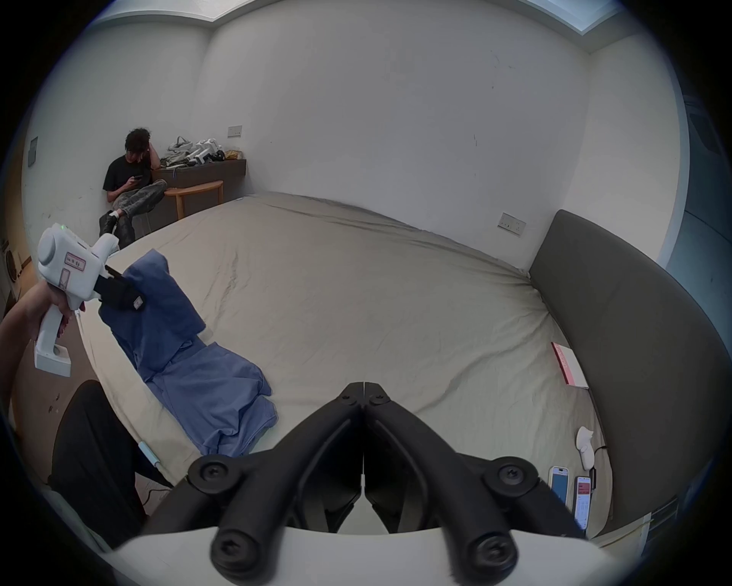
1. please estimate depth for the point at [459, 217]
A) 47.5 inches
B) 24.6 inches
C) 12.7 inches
A) 47.5 inches
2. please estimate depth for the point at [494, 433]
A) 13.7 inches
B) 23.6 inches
A) 13.7 inches
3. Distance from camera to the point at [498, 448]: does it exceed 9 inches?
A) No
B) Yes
B) Yes
